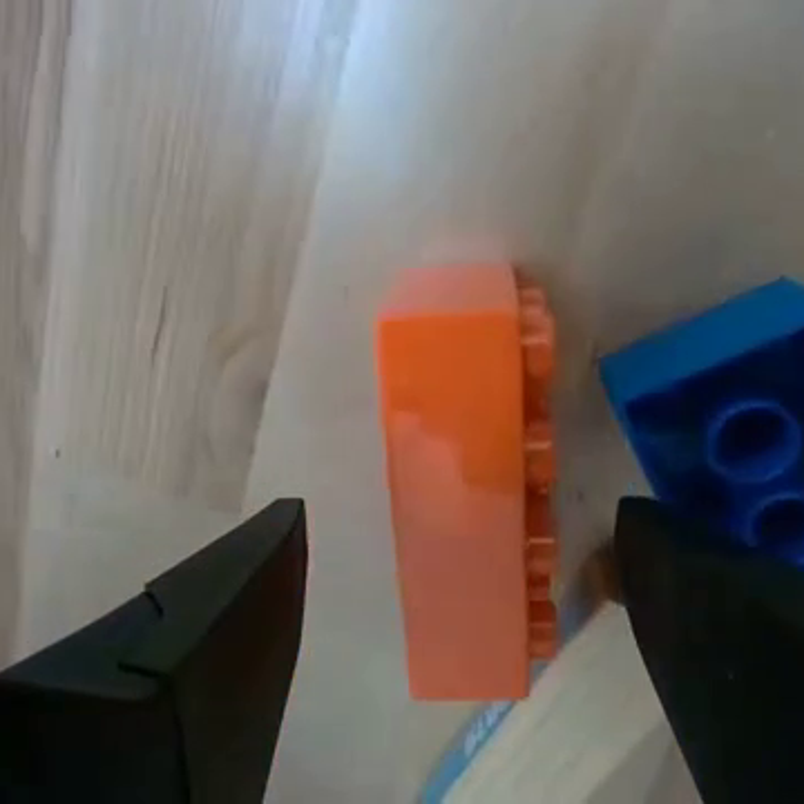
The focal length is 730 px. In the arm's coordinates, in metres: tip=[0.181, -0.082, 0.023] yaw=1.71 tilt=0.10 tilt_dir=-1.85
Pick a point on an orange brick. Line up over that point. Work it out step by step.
Orange brick: at (458, 479)
Where the gripper would land: (460, 534)
Offset right in the image ≈ 0.000 m
Offset up in the image ≈ 0.011 m
Image right, in the arm's axes = (cos(yaw), sin(yaw)) = (cos(1.71), sin(1.71)) = (-0.139, 0.990)
Image up, in the arm's axes = (-sin(yaw), cos(yaw)) = (-0.990, -0.139)
Move = offset right * image right + offset up * image up = 0.000 * (-0.139, 0.990) + 0.011 * (-0.990, -0.139) = (-0.011, -0.002) m
Goal = tip + move = (0.181, -0.082) + (-0.011, -0.002) = (0.170, -0.084) m
Length of the move = sqrt((-0.011)^2 + (-0.002)^2) = 0.011 m
Already lined up (within 0.02 m)? 0.011 < 0.02, so yes
